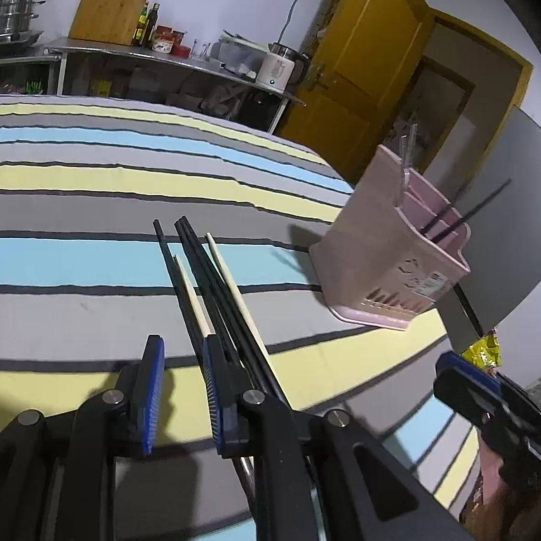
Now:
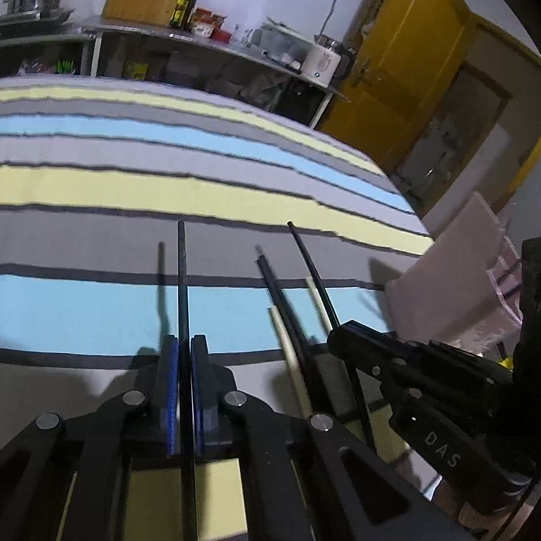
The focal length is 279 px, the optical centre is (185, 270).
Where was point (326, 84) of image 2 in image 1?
[281, 90]
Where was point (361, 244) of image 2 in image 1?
[281, 214]
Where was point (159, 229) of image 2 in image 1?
[87, 202]
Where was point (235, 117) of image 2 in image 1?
[173, 121]
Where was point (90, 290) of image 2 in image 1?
[29, 243]
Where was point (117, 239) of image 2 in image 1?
[53, 210]
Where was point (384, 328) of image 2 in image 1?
[304, 281]
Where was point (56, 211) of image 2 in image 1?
[11, 194]
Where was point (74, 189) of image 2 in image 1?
[26, 178]
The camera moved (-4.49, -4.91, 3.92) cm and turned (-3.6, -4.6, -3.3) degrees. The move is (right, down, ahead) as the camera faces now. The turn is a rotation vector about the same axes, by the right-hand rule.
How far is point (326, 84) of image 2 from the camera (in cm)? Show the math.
Match in image 1: (281, 90)
Lens distortion: too large to triangulate
Depth by eye: about 91.0 cm
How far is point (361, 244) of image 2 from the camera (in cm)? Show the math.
Match in image 1: (281, 214)
Lens distortion: too large to triangulate
Depth by eye: about 25.4 cm
